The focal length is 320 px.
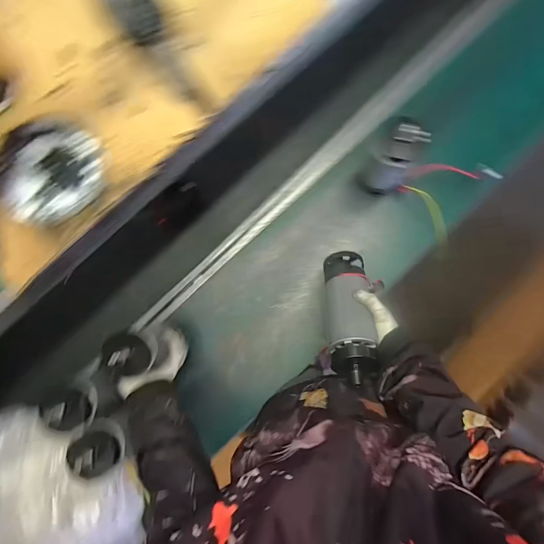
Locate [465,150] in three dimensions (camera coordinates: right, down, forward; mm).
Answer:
(443, -276, 702)

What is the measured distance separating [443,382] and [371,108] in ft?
2.12

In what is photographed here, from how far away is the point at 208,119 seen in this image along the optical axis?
37.2 cm

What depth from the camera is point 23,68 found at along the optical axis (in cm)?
36.3

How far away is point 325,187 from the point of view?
0.75 meters

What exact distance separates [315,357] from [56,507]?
0.54 metres

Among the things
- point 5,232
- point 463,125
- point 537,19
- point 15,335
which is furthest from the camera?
point 15,335

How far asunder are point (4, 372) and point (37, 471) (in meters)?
0.25

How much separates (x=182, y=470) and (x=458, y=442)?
360 millimetres

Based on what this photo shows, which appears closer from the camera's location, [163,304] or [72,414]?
[72,414]

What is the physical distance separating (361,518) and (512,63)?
800 mm

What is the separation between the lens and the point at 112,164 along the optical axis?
14.51 inches

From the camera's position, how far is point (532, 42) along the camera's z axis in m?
0.57

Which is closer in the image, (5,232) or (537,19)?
(5,232)

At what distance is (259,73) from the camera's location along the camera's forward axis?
1.301ft

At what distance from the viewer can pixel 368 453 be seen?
0.32 metres

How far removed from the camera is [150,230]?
777mm

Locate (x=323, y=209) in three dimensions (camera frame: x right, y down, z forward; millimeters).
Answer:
(124, -149, 755)

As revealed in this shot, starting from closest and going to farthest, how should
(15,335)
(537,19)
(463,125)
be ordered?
(537,19)
(463,125)
(15,335)

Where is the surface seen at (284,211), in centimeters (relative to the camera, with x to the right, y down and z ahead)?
(3.3, -14.4, 76.0)

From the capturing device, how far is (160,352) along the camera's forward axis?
1.992 feet

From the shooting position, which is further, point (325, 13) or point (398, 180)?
point (398, 180)

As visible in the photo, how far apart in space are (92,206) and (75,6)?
24.3cm
